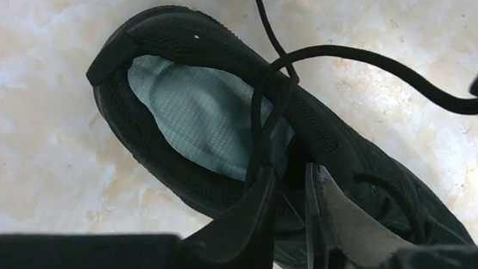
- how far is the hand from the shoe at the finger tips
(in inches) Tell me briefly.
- Around 3.2 inches to the shoe.
